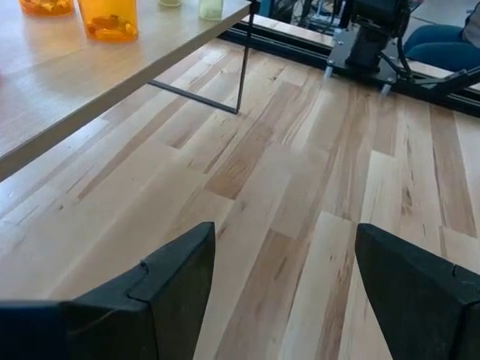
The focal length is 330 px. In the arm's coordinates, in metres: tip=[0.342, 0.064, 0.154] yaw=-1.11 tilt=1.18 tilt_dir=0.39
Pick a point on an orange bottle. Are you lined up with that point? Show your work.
Orange bottle: pixel (110, 15)
Where the gripper would land if it went straight down: below the picture
Gap right in the picture ≈ -0.124 m
Gap up in the picture ≈ 0.191 m
Picture right, in the arm's axes = (cos(yaw), sin(yaw)) = (cos(-1.11), sin(-1.11)) = (0.445, -0.896)
Picture up, in the arm's axes = (-sin(yaw), cos(yaw)) = (0.896, 0.445)
Move = gap right · picture right + gap up · picture up = -0.124 · (0.445, -0.896) + 0.191 · (0.896, 0.445) = (0.116, 0.196) m
Goal = tip + move = (0.342, 0.064) + (0.116, 0.196) = (0.458, 0.260) m
Length of the move = √(0.116² + 0.196²) = 0.228 m
Lined up (within 0.02 m)? 0.228 ≥ 0.02, so no
